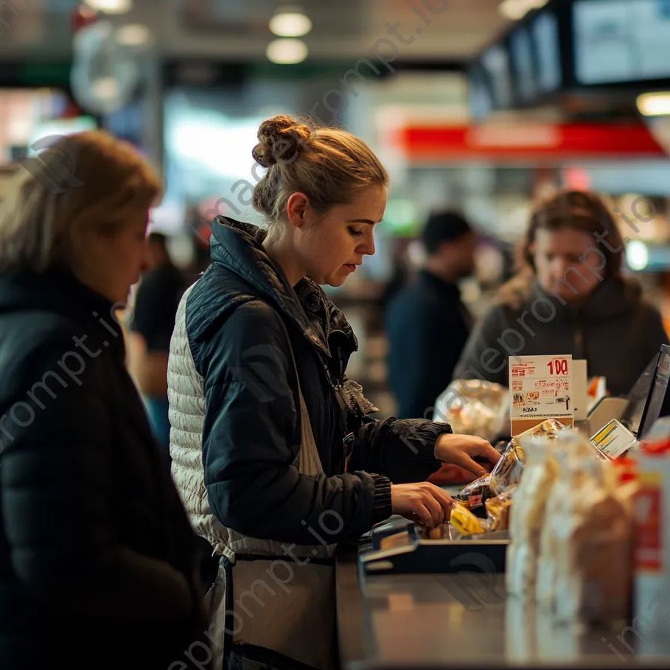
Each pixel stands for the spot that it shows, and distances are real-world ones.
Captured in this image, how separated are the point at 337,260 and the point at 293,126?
31 cm

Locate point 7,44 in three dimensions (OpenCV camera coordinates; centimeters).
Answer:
(-379, -336, 1115)

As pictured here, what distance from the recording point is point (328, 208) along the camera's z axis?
2.04 m

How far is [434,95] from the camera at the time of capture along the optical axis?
12698mm

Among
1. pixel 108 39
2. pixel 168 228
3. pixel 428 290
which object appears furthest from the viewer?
pixel 168 228

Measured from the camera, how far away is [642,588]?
1456 mm

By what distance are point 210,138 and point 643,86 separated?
25.6 ft

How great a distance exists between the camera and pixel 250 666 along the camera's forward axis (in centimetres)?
198

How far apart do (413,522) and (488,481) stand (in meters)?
0.21

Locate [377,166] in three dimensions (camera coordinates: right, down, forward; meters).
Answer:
(0.09, -0.36, 2.09)

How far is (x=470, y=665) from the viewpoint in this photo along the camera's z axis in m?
1.35

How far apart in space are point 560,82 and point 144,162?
173 inches

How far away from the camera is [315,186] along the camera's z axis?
6.65ft

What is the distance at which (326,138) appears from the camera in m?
2.07

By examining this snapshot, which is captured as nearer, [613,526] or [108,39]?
[613,526]

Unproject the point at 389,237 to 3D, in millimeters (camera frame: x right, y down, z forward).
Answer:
(626, -1117, 11059)

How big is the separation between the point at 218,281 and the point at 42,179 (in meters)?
0.51

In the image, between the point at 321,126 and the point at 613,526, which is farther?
the point at 321,126

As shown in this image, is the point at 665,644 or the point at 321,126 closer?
the point at 665,644

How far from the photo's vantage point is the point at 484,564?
1856mm

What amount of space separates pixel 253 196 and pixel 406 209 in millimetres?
9591

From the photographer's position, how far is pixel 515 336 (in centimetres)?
339

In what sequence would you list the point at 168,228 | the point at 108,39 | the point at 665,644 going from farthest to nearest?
the point at 168,228, the point at 108,39, the point at 665,644
